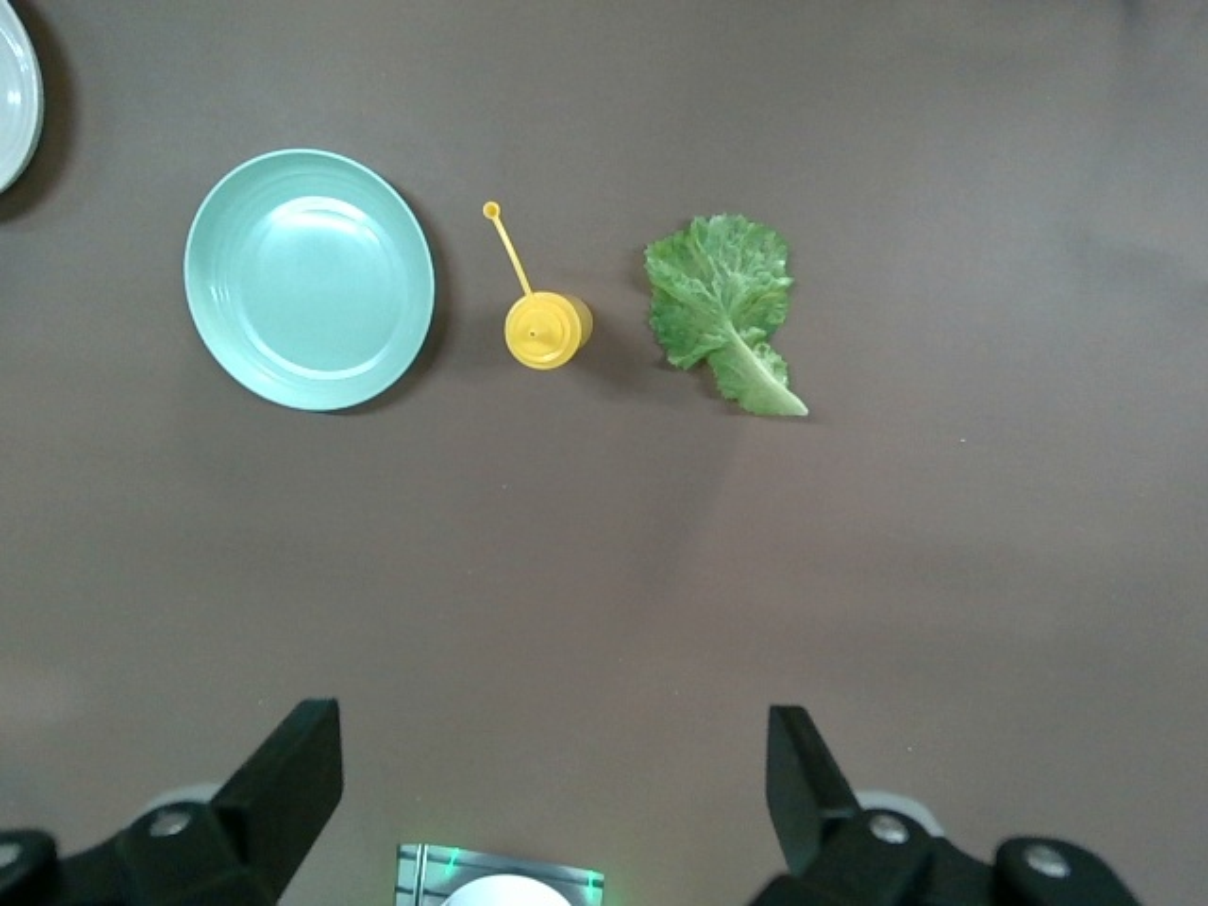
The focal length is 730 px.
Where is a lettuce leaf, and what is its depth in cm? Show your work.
Location: (720, 274)
Edge pixels: (711, 218), (732, 400)
Apparent size = sqrt((732 - 711)^2 + (400 - 218)^2) = 183 px
Real size: about 14.1 cm
Depth = focal length * real size / apparent size = 730 * 14.1 / 183 = 56.2 cm
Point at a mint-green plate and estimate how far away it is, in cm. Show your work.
Location: (308, 259)
Edge pixels: (309, 150), (309, 408)
Apparent size = 408 - 150 = 258 px
Real size: about 19.9 cm
Depth = focal length * real size / apparent size = 730 * 19.9 / 258 = 56.3 cm
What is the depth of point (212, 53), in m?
0.560
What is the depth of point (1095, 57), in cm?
53.8
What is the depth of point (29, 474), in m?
0.632
